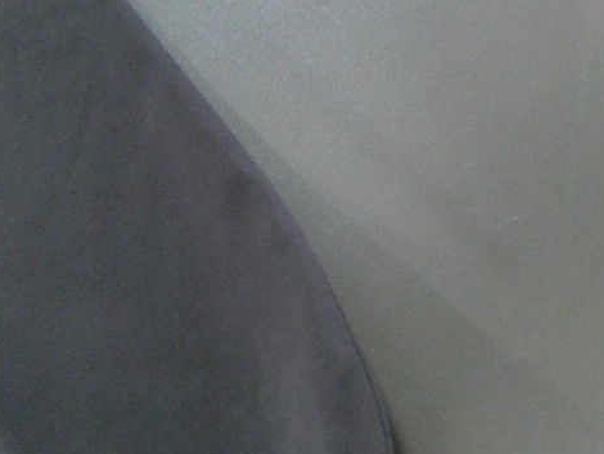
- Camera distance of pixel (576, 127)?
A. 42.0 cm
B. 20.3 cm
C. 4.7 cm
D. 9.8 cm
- B
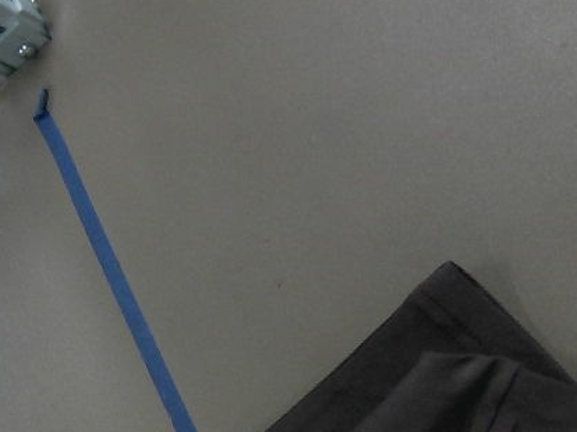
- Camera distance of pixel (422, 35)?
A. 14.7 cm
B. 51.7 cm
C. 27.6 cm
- C
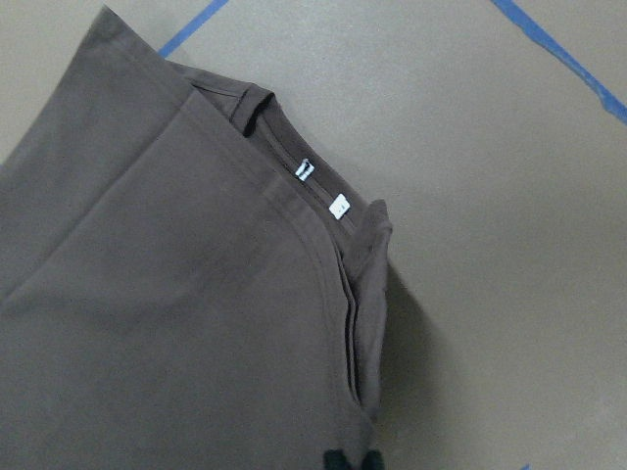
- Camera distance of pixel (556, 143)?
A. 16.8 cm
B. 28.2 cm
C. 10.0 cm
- B
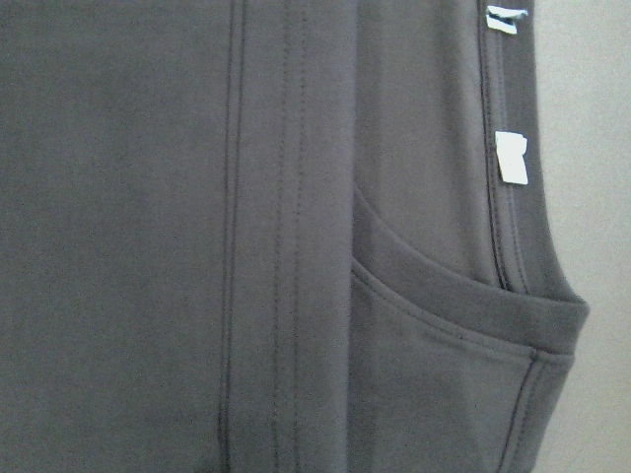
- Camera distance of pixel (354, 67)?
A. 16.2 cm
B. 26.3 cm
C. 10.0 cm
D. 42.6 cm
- A
